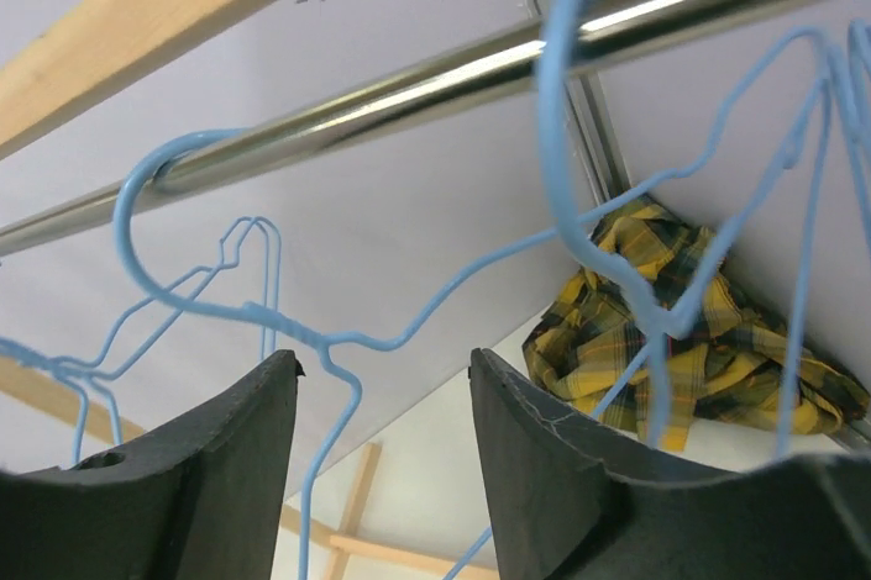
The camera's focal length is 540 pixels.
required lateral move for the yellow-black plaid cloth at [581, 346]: Right
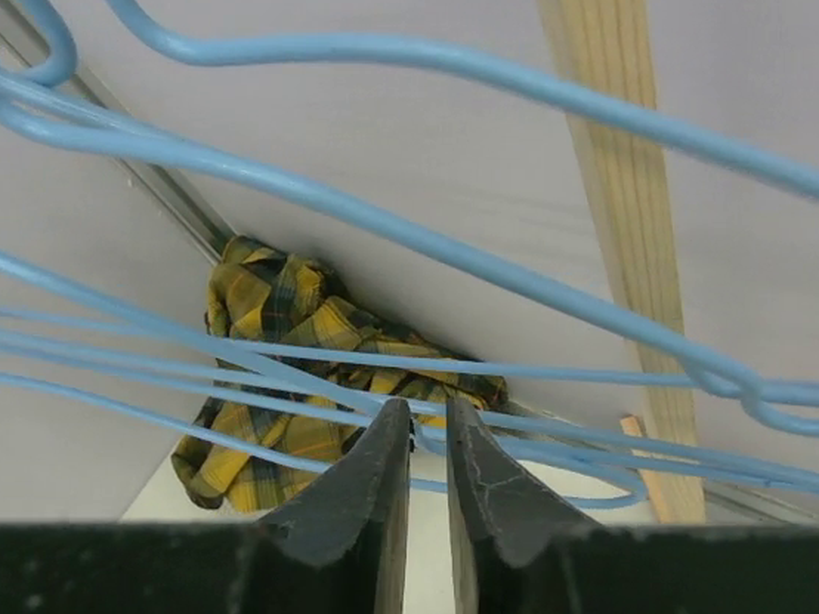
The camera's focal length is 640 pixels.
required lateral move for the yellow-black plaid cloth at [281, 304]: Left
